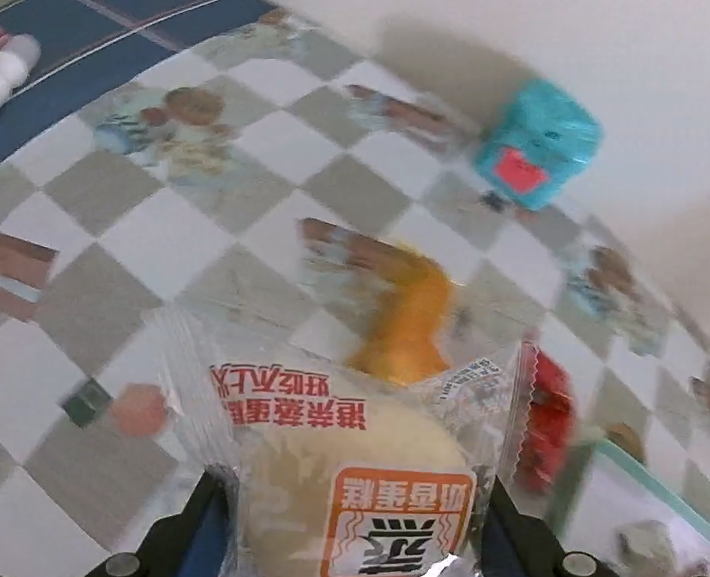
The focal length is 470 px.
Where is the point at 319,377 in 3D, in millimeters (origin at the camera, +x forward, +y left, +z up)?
(101, 8, -20)

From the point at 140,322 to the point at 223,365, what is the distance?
0.17 m

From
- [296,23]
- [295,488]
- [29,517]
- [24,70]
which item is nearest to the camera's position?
[295,488]

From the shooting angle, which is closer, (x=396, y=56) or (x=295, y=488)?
(x=295, y=488)

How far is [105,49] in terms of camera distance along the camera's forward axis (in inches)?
13.55

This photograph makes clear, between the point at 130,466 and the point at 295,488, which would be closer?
the point at 295,488

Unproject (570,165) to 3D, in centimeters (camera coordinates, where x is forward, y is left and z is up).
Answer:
(32.9, -16.8, 10.1)

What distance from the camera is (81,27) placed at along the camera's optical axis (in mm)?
355

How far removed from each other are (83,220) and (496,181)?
0.33 m

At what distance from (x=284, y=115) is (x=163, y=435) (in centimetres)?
25.9

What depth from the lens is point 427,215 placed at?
345 millimetres

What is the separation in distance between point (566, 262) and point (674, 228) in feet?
0.45

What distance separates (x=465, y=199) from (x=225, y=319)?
0.724ft

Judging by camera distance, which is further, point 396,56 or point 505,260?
point 396,56

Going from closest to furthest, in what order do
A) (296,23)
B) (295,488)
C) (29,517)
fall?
(295,488) → (29,517) → (296,23)

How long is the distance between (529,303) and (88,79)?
40.5 cm

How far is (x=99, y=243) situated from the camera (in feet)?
0.83

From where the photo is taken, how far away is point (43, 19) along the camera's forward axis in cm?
35.1

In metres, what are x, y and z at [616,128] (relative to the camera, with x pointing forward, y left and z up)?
(0.358, -0.236, 0.155)

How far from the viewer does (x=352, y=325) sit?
0.28 metres

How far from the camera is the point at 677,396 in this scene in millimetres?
352

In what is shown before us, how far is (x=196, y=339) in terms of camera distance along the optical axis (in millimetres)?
102

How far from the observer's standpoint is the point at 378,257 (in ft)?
1.02
